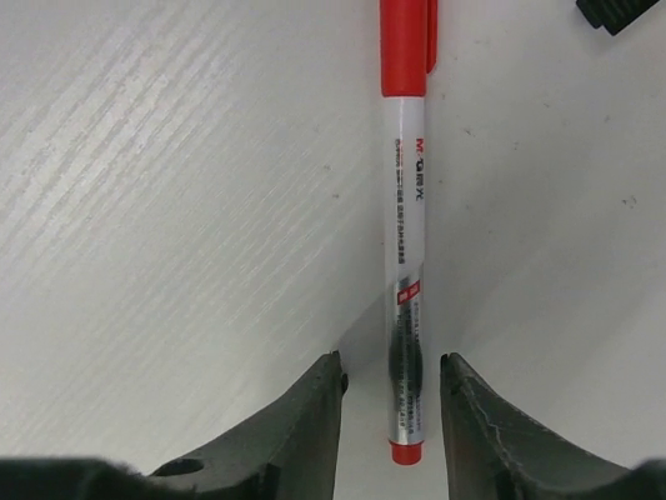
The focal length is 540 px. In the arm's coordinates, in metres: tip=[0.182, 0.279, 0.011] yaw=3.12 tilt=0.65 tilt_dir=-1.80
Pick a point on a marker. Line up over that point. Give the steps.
Marker: at (404, 265)
Where the gripper would land: (389, 361)
Offset right in the image ~ 0.003 m
Offset up in the image ~ 0.027 m
Image right, in the arm's axes = (cos(yaw), sin(yaw)) = (cos(3.12), sin(3.12)) = (-1.000, 0.022)
Image up, in the arm's axes = (-sin(yaw), cos(yaw)) = (-0.022, -1.000)
Move = offset right * image right + offset up * image up = 0.003 * (-1.000, 0.022) + 0.027 * (-0.022, -1.000) = (-0.004, -0.027) m
New position = tip + move = (0.182, 0.279) + (-0.004, -0.027) = (0.178, 0.252) m
Distance to move = sqrt((-0.004)**2 + (-0.027)**2) = 0.027 m
Lined up to begin with (within 0.02 m)? 0.027 >= 0.02, so no
